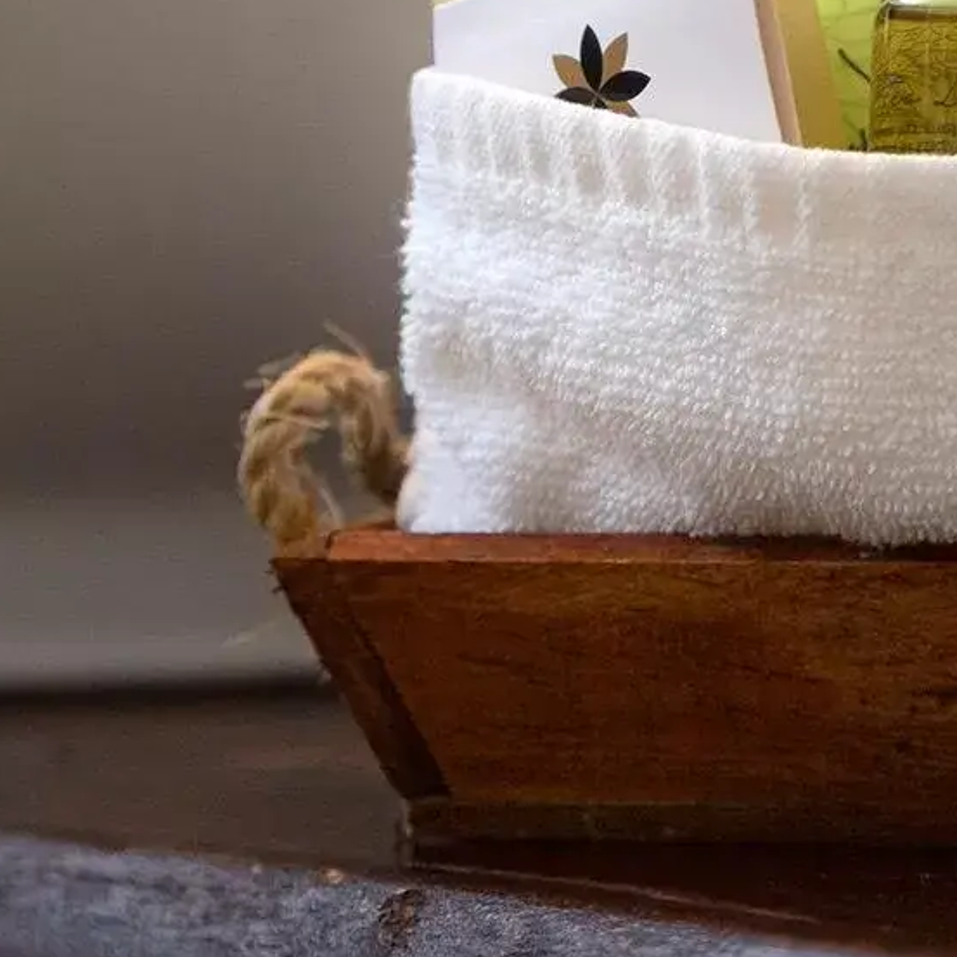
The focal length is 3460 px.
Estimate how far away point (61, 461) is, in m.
0.66
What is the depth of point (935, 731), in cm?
48.2
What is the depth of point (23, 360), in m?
0.65
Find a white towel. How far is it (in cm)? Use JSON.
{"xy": [769, 333], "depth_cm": 47.7}
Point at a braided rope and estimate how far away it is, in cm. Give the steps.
Position in the image: (308, 431)
Edge pixels: (269, 535), (366, 353)
Size in pixels = √((366 - 269)² + (535 - 353)²) = 206 px
Real size ≈ 3.2 cm
Depth = focal length × real size / size in pixels = 3460 × 3.2 / 206 = 53.7 cm
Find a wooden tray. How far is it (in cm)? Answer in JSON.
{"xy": [814, 680], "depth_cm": 48.2}
